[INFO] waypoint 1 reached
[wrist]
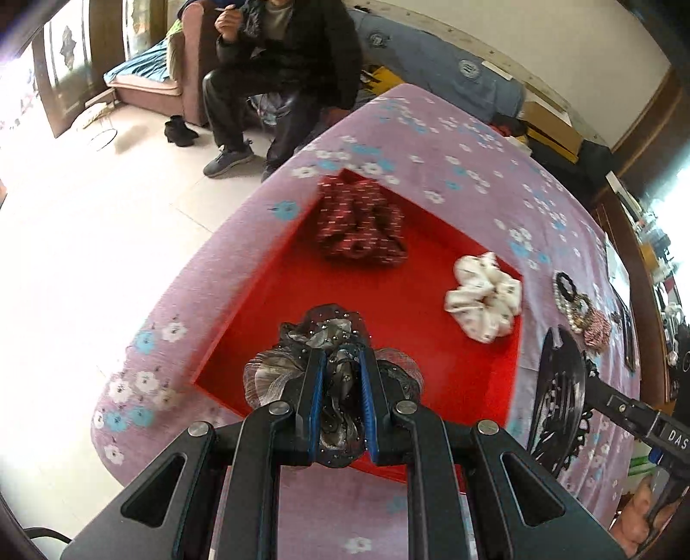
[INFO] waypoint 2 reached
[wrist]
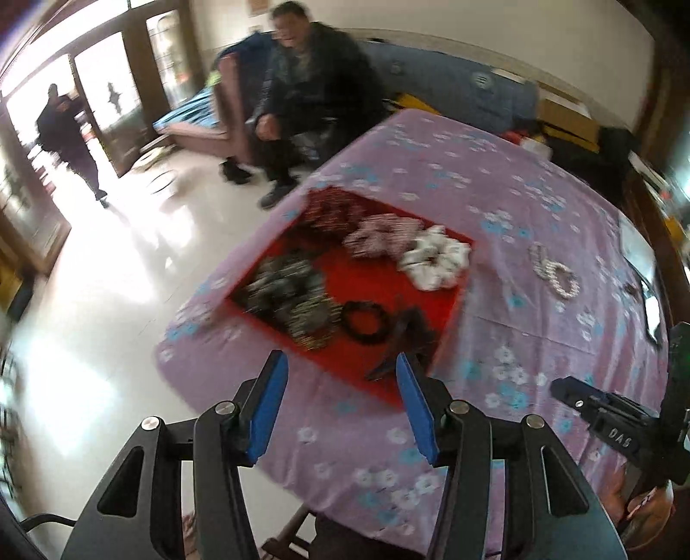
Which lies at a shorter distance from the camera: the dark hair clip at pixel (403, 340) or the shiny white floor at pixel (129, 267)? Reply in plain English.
Going with the dark hair clip.

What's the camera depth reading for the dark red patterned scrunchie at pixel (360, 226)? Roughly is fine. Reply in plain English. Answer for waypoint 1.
Approximately 22 centimetres.

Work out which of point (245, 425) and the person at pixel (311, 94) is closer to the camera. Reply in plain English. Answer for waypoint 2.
The closer one is point (245, 425).

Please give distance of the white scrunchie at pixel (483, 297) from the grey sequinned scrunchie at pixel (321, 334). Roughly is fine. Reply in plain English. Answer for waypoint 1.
approx 18 centimetres

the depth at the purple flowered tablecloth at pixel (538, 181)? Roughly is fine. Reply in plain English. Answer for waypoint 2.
48 centimetres, roughly.

